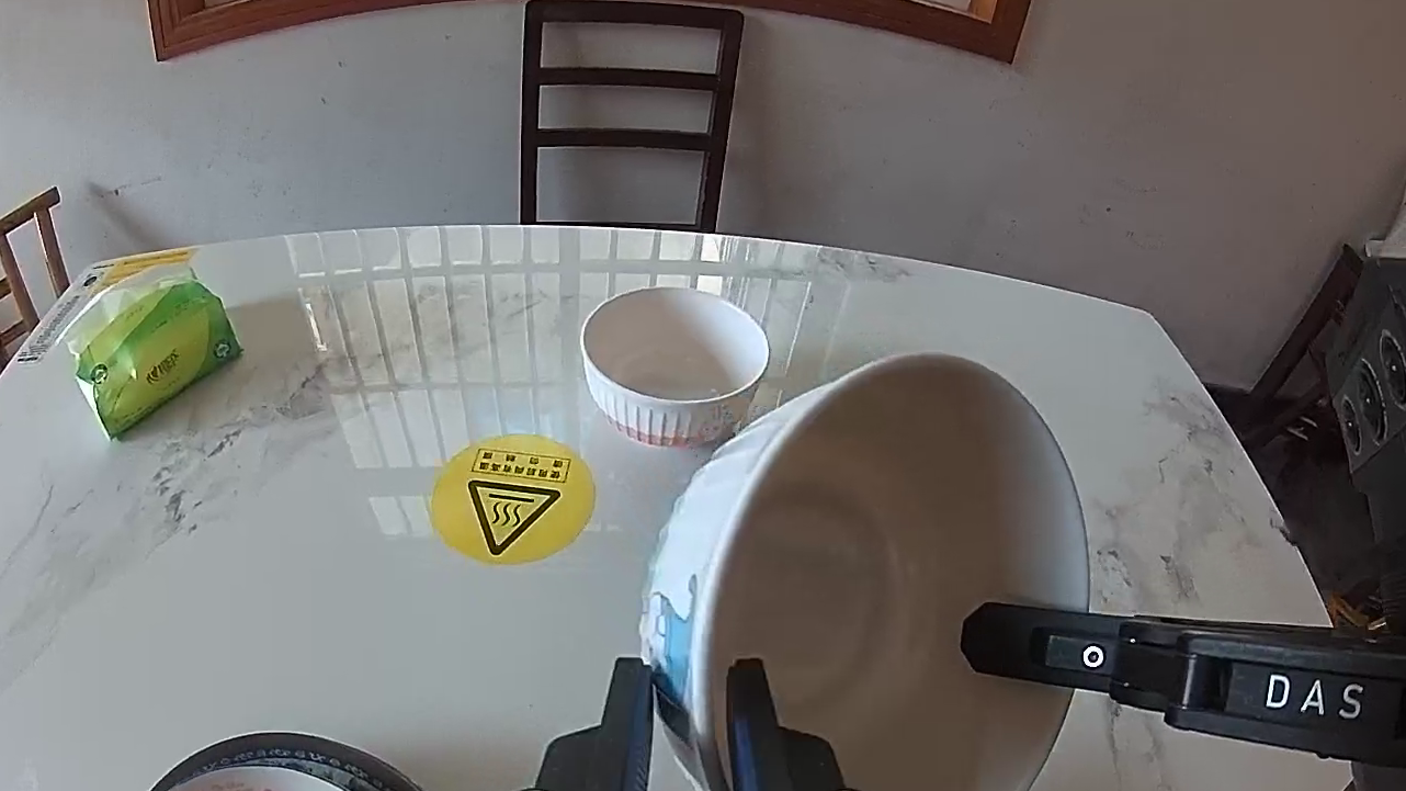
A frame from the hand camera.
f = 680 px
### Is the white bowl at (676, 365) more than 0.2 m wide, edge to edge?
no

### Give the depth of the white bowl at (676, 365) relative to the camera.
approximately 0.454 m

### Compute the depth of the green tissue pack at (146, 340) in camera coordinates.
approximately 0.367 m

